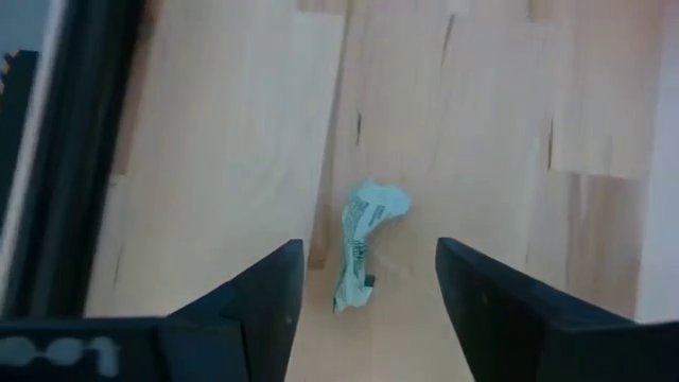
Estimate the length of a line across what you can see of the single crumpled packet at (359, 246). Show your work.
Actual size ≈ 5.4 cm
Endpoints: (333, 307), (385, 186)
Apparent size = sqrt((385 - 333)^2 + (307 - 186)^2) = 132 px
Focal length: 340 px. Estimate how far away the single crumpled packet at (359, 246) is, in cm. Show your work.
Distance from the camera = focal length * actual size / apparent size = 340 * 5.4 / 132 = 13.9 cm
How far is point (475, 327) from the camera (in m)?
0.08
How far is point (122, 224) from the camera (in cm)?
15.2
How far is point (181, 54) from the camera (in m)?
0.16
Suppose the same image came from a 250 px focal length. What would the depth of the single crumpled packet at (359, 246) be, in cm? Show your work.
Distance from the camera = focal length * actual size / apparent size = 250 * 5.4 / 132 = 10.2 cm
